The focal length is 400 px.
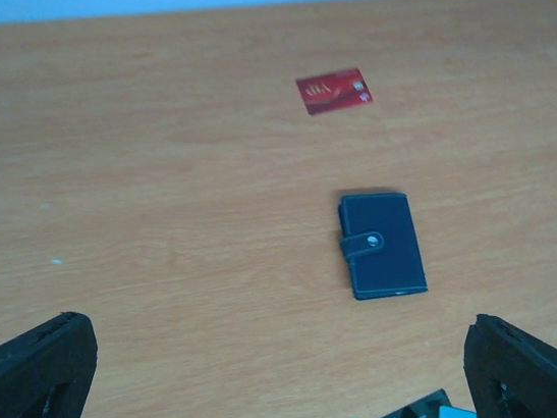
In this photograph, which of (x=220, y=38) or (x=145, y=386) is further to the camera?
(x=220, y=38)

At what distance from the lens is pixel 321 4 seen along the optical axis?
1.744ft

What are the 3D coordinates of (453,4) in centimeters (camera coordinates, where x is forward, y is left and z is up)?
(55.6, -25.0, 29.2)

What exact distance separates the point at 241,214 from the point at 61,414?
33.9 cm

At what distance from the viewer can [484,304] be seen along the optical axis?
1.355 feet

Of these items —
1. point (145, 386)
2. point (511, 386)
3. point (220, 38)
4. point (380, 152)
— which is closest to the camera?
point (511, 386)

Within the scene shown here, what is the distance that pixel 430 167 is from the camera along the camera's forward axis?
46.1cm

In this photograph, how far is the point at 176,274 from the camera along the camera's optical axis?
39.3 centimetres

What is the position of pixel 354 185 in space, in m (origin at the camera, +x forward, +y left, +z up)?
(0.445, -0.085, 0.027)

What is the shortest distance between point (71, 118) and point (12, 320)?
0.707 ft

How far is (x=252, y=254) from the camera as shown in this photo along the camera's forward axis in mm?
407

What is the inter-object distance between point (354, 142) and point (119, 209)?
0.885ft

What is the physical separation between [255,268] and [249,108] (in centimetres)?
18.8

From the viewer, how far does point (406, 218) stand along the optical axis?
41.8 centimetres

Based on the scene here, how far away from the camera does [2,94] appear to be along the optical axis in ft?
1.441

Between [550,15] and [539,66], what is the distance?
10.4 centimetres

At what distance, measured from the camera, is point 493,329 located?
0.084 metres

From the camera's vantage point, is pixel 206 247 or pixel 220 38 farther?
pixel 220 38

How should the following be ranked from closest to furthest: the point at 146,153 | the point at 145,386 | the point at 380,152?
1. the point at 145,386
2. the point at 146,153
3. the point at 380,152

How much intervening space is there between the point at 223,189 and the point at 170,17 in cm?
24.6

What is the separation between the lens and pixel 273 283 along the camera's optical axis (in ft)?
1.310

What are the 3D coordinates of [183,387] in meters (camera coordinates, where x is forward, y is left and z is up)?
(0.361, 0.085, -0.160)

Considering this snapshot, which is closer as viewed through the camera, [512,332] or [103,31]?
[512,332]
